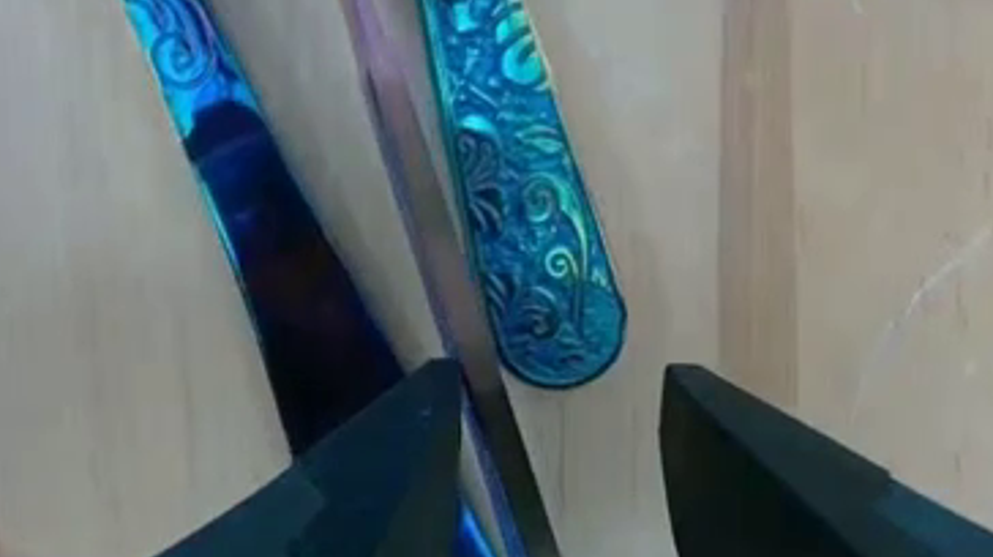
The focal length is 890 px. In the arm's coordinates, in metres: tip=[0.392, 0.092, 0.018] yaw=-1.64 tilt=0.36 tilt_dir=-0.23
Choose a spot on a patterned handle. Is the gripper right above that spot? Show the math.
Patterned handle: pixel (538, 252)
Going straight down, the gripper lands at: (555, 397)
Offset right in the image ≈ -0.002 m
Offset up in the image ≈ 0.019 m
Image right, in the arm's axes = (cos(yaw), sin(yaw)) = (cos(-1.64), sin(-1.64)) = (-0.069, -0.998)
Image up, in the arm's axes = (-sin(yaw), cos(yaw)) = (0.998, -0.069)
Move = offset right × image right + offset up × image up = -0.002 × (-0.069, -0.998) + 0.019 × (0.998, -0.069) = (0.019, 0.001) m
Goal = tip + move = (0.392, 0.092) + (0.019, 0.001) = (0.411, 0.093) m
Distance to move = √(0.019² + 0.001²) = 0.019 m
Lined up (within 0.02 m)? 0.019 < 0.02, so yes
